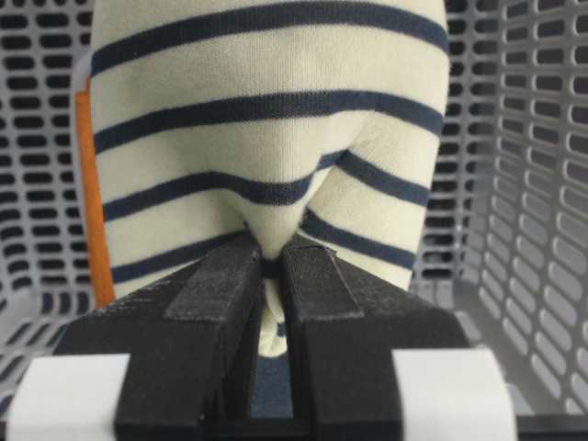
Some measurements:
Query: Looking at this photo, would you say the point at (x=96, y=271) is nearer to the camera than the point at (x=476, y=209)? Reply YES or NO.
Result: YES
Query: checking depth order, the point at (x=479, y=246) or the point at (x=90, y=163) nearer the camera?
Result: the point at (x=90, y=163)
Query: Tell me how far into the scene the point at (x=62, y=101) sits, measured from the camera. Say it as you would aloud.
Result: thirty-eight centimetres
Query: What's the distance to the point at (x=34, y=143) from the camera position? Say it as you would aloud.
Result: thirty-nine centimetres
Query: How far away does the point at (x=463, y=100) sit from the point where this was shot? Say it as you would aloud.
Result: forty centimetres
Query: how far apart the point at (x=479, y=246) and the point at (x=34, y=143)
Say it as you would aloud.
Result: thirty-two centimetres
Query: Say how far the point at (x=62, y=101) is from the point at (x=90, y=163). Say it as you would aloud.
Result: nine centimetres
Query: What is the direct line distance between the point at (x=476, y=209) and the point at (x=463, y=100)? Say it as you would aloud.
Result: eight centimetres
